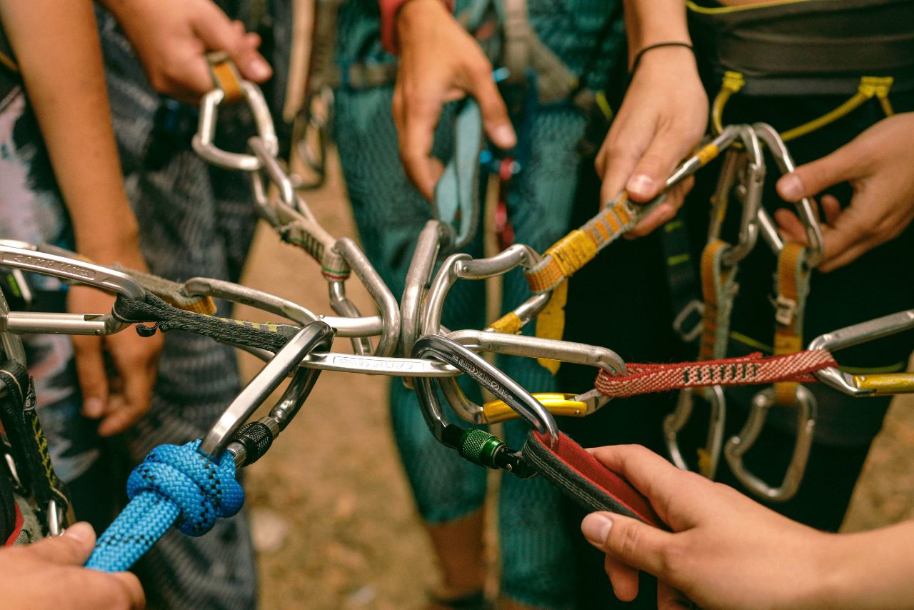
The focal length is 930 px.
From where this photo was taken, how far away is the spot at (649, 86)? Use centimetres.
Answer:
57.7 centimetres
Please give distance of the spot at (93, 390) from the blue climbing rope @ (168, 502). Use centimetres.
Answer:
23.3 centimetres
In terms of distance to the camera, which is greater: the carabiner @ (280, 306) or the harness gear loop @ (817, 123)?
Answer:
The harness gear loop
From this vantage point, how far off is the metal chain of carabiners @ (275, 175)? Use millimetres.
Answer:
587 millimetres
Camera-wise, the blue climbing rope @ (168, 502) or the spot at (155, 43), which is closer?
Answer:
The blue climbing rope @ (168, 502)
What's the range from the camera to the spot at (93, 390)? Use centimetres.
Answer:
62.0 centimetres
